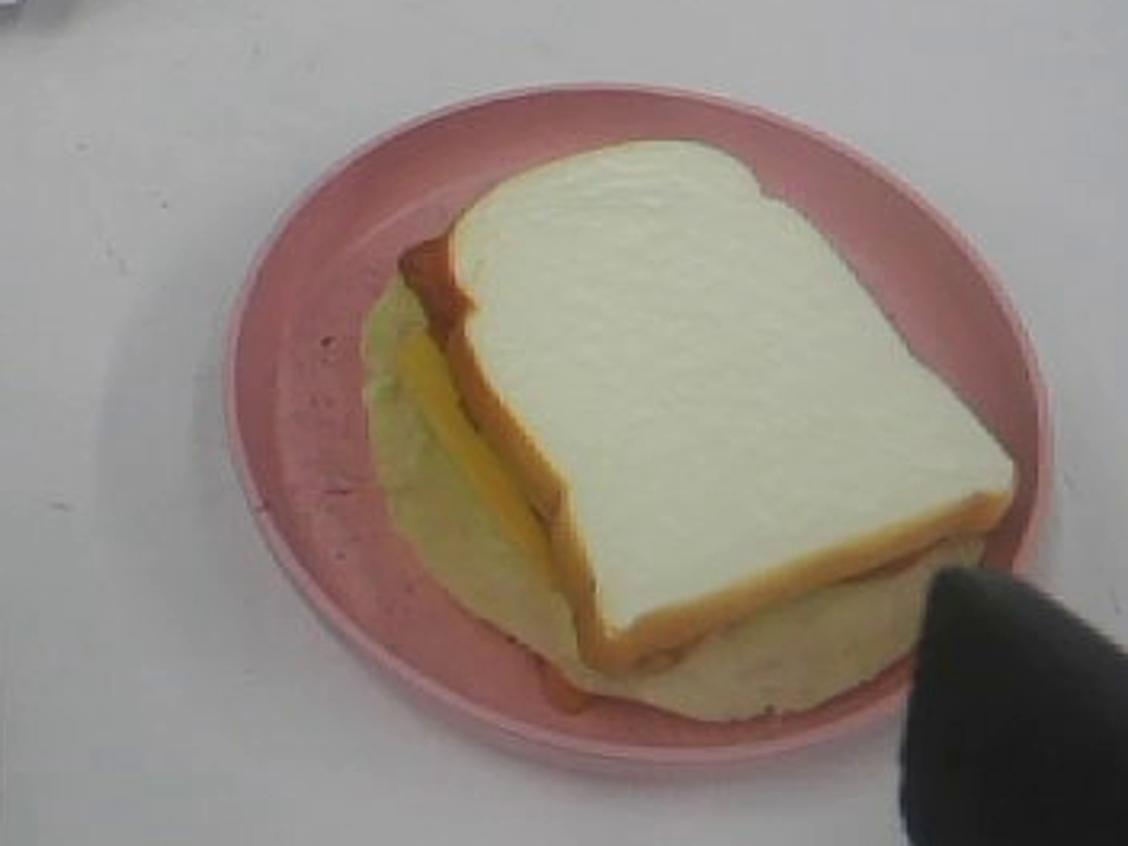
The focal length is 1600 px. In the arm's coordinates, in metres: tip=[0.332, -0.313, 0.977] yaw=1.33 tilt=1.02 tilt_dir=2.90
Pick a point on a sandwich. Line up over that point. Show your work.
Sandwich: at (690, 414)
Going straight down, the gripper lands: below the picture
Gap right in the picture ≈ 0.065 m
Gap up in the picture ≈ 0.152 m
Picture right, in the arm's axes = (cos(yaw), sin(yaw)) = (cos(1.33), sin(1.33)) = (0.238, 0.971)
Picture up, in the arm's axes = (-sin(yaw), cos(yaw)) = (-0.971, 0.238)
Move = gap right × picture right + gap up × picture up = 0.065 × (0.238, 0.971) + 0.152 × (-0.971, 0.238) = (-0.132, 0.099) m
Goal = tip + move = (0.332, -0.313) + (-0.132, 0.099) = (0.200, -0.214) m
Length of the move = √((-0.132)² + 0.099²) = 0.165 m
Lined up already (within 0.02 m)? 0.165 ≥ 0.02, so no
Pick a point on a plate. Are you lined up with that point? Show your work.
Plate: at (306, 373)
Going straight down, the gripper lands: below the picture
Gap right in the picture ≈ -0.028 m
Gap up in the picture ≈ 0.194 m
Picture right, in the arm's axes = (cos(yaw), sin(yaw)) = (cos(1.33), sin(1.33)) = (0.238, 0.971)
Picture up, in the arm's axes = (-sin(yaw), cos(yaw)) = (-0.971, 0.238)
Move = gap right × picture right + gap up × picture up = -0.028 × (0.238, 0.971) + 0.194 × (-0.971, 0.238) = (-0.195, 0.019) m
Goal = tip + move = (0.332, -0.313) + (-0.195, 0.019) = (0.137, -0.294) m
Length of the move = √((-0.195)² + 0.019²) = 0.196 m
Lined up (within 0.02 m)? 0.196 ≥ 0.02, so no
